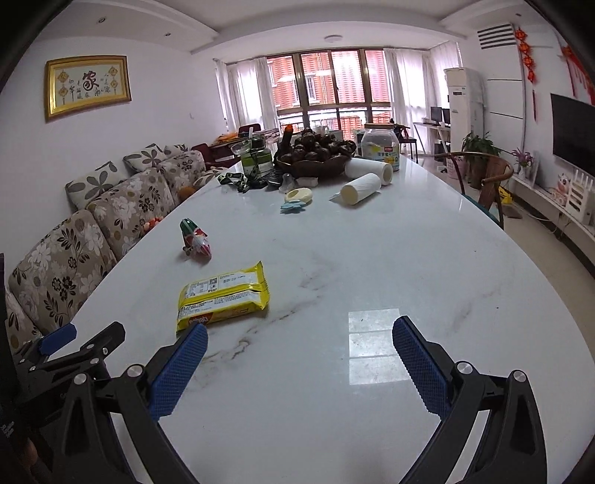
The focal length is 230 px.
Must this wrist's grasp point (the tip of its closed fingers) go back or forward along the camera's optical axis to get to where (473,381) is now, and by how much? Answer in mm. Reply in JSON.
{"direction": "back", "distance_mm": 76}

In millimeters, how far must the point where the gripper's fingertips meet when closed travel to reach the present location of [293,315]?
98

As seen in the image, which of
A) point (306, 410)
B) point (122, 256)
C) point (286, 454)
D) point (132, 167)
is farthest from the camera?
point (132, 167)

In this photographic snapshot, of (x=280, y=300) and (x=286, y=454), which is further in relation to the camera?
(x=280, y=300)

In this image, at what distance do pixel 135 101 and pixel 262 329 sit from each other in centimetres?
240.7

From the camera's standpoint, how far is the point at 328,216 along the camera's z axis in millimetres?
399

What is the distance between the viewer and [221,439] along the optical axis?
0.126 m

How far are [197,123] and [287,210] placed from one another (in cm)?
292.6

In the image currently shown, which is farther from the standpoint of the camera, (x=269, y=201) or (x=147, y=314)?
(x=269, y=201)

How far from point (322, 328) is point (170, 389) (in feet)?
0.519

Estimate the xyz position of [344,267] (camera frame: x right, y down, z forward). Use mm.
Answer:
(54, 10, 276)

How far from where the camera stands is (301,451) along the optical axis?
11.7cm

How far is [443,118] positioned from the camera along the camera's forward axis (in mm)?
2847

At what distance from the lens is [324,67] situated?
3.166 meters

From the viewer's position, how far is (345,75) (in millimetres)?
3225

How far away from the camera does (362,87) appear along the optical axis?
3.352m

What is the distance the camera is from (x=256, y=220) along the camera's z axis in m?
0.429

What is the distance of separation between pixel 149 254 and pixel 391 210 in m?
0.479

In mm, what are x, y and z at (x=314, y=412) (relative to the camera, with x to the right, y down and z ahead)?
(10, 113, 142)

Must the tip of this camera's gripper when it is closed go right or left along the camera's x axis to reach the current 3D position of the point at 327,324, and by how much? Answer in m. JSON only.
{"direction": "right", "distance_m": 0.025}

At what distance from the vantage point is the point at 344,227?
1.172 ft

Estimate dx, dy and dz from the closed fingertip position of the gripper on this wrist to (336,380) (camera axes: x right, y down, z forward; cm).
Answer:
(2.8, 5.9, 3.3)

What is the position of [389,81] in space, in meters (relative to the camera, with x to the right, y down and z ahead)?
(1.695, -3.360, 3.107)

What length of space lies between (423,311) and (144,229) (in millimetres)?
1705

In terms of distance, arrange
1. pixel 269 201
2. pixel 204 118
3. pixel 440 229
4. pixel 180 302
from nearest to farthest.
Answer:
pixel 180 302, pixel 440 229, pixel 269 201, pixel 204 118

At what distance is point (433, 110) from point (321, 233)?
446.8 cm

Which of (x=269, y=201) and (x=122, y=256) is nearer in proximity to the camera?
(x=269, y=201)
